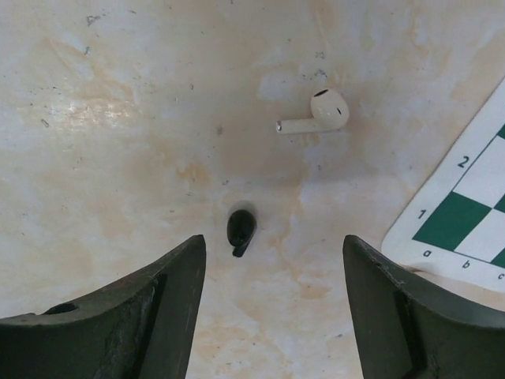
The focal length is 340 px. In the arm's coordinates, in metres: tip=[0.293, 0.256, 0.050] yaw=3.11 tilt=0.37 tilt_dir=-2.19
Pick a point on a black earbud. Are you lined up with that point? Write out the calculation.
Black earbud: at (241, 225)
Going straight down, the gripper lands at: (261, 199)
Error right in the image ≈ -0.012 m
Error up in the image ≈ -0.008 m
Image right, in the arm's axes = (cos(yaw), sin(yaw)) = (cos(3.11), sin(3.11)) = (-1.000, 0.032)
Image up, in the arm's axes = (-sin(yaw), cos(yaw)) = (-0.032, -1.000)
Move = error right × image right + error up × image up = -0.012 × (-1.000, 0.032) + (-0.008) × (-0.032, -1.000) = (0.012, 0.008) m
Goal = tip + move = (0.293, 0.256) + (0.012, 0.008) = (0.305, 0.264) m
Length of the move = √(0.012² + 0.008²) = 0.014 m
Lined up (within 0.02 m)? 0.014 < 0.02, so yes
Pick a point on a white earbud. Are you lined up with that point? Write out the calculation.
White earbud: at (330, 110)
Going straight down, the gripper lands at: (261, 199)
Error right in the image ≈ 0.027 m
Error up in the image ≈ 0.050 m
Image right, in the arm's axes = (cos(yaw), sin(yaw)) = (cos(3.11), sin(3.11)) = (-1.000, 0.032)
Image up, in the arm's axes = (-sin(yaw), cos(yaw)) = (-0.032, -1.000)
Move = error right × image right + error up × image up = 0.027 × (-1.000, 0.032) + 0.050 × (-0.032, -1.000) = (-0.029, -0.049) m
Goal = tip + move = (0.293, 0.256) + (-0.029, -0.049) = (0.264, 0.207) m
Length of the move = √((-0.029)² + (-0.049)²) = 0.057 m
Lined up (within 0.02 m)? 0.057 ≥ 0.02, so no
